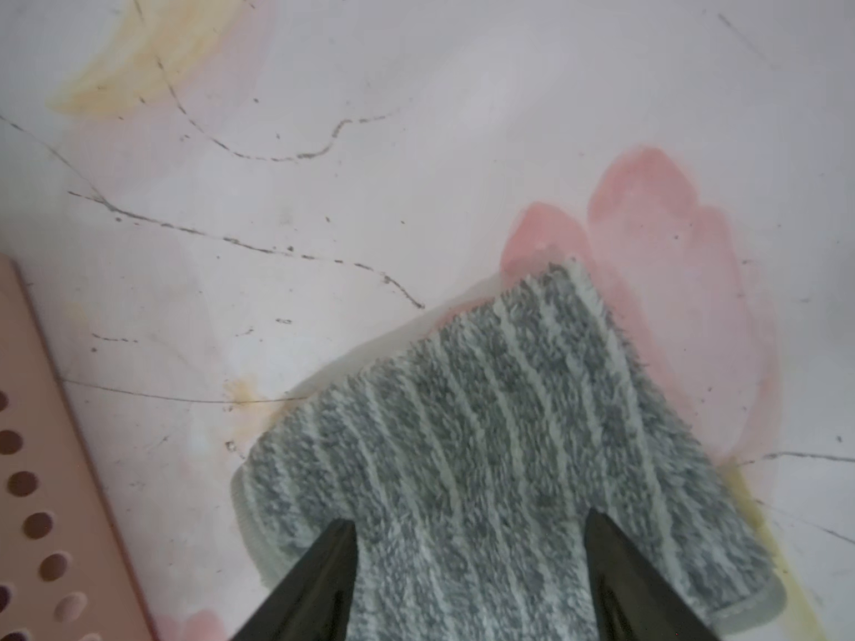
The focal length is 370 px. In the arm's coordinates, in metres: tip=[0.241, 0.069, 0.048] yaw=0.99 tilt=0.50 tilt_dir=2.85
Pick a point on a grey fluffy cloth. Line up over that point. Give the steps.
Grey fluffy cloth: pixel (513, 424)
Where the gripper would land: (480, 496)
Offset right in the image ≈ 0.011 m
Offset up in the image ≈ 0.022 m
Image right, in the arm's axes = (cos(yaw), sin(yaw)) = (cos(0.99), sin(0.99)) = (0.549, 0.836)
Image up, in the arm's axes = (-sin(yaw), cos(yaw)) = (-0.836, 0.549)
Move = offset right × image right + offset up × image up = 0.011 × (0.549, 0.836) + 0.022 × (-0.836, 0.549) = (-0.012, 0.021) m
New position = tip + move = (0.241, 0.069) + (-0.012, 0.021) = (0.229, 0.090) m
Length of the move = √((-0.012)² + 0.021²) = 0.024 m
Lined up already (within 0.02 m)? 0.024 ≥ 0.02, so no
